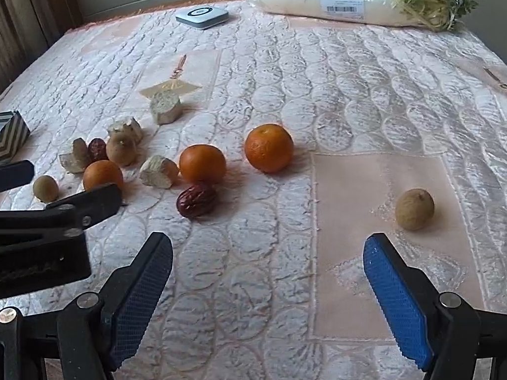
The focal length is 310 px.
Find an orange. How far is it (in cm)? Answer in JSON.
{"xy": [270, 144], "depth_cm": 20.3}
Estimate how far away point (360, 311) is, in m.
0.139
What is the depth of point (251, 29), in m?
0.411
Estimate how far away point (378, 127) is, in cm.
23.8
